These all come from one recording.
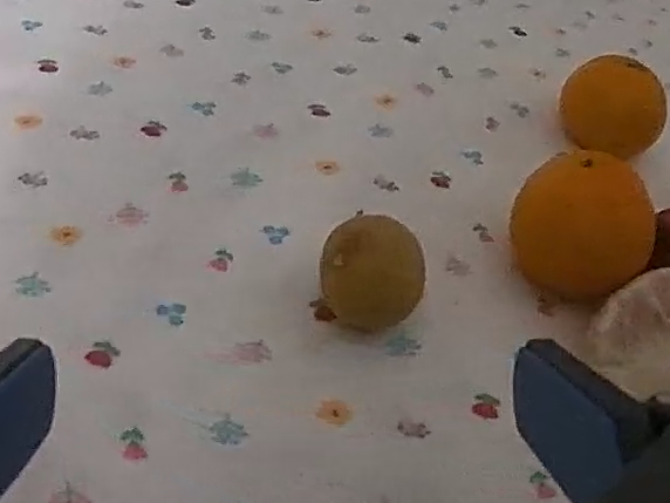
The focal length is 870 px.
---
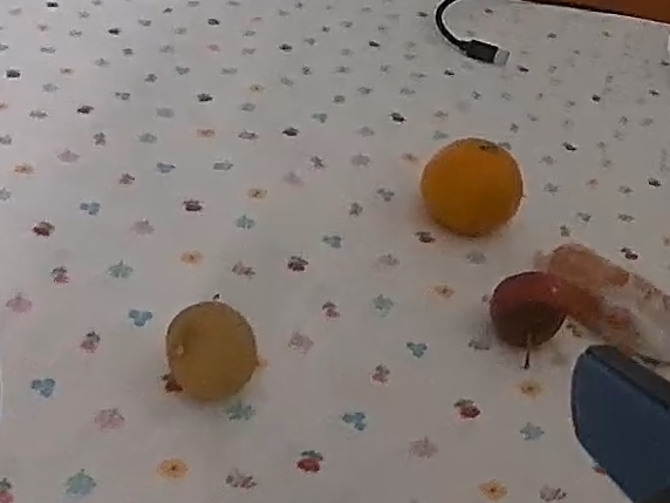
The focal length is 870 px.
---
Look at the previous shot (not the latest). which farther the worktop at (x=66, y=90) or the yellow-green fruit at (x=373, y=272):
the worktop
